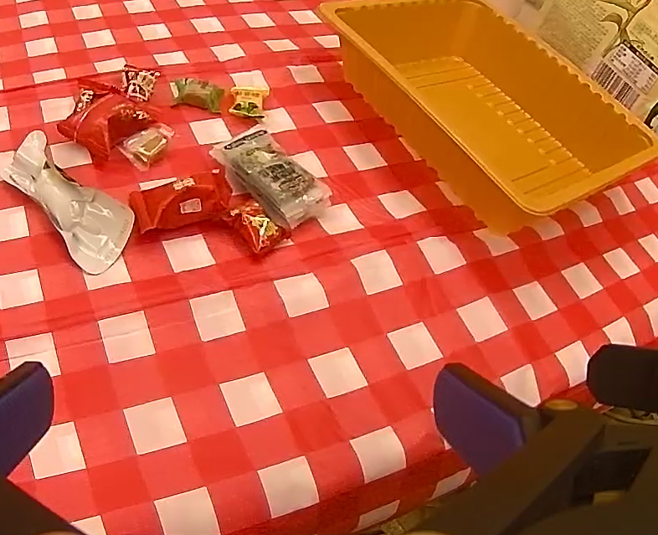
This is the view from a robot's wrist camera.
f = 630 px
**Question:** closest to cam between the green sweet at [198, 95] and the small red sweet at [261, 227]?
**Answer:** Closer: the small red sweet

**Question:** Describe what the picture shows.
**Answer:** A cluster of small colourful packets and a silvery pouch lies on a red and white checked tablecloth beside an empty orange-yellow tray, with the gripper's dark jaws at the bottom edge.

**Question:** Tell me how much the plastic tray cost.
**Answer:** I can't tell what the tray cost from the photo.

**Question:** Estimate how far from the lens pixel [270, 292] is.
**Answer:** The depth is 38.5cm.

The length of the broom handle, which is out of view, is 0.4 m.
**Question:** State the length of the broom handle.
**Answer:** 0.4 m

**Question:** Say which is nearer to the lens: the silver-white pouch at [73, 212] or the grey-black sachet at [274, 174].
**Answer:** Looks like the silver-white pouch.

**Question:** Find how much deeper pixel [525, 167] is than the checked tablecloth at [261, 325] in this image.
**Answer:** Close to 16.3cm.

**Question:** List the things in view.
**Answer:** In view are several small wrapped packets, a silvery pouch, an orange-yellow plastic tray, a red and white checked tablecloth, part of a printed package with a barcode, and dark gripper parts.

